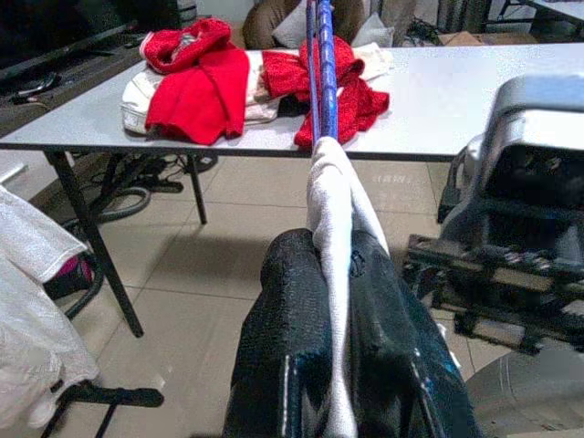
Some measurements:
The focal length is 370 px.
Prompt: Find the depth of the surface at (x=391, y=66). Use mm.
Response: roughly 946 millimeters

Prompt: Find the depth of the surface at (x=558, y=395). Use mm.
Response: roughly 394 millimeters

Prompt: Find the depth of the surface at (x=67, y=113). Use mm.
Response: roughly 793 millimeters

Prompt: Find the depth of the surface at (x=5, y=266). Use mm.
Response: roughly 620 millimeters

Prompt: Find the depth of the surface at (x=304, y=146). Use mm.
Response: roughly 615 millimeters

Prompt: Find the depth of the surface at (x=327, y=304). Use mm.
Response: roughly 67 millimeters

Prompt: I want to know how far the surface at (x=526, y=374) is from the camera. Use mm.
Response: roughly 421 millimeters

Prompt: Give the 3D distance separating the surface at (x=391, y=66) and the surface at (x=327, y=304). Use mm.
Response: roughly 1001 millimeters

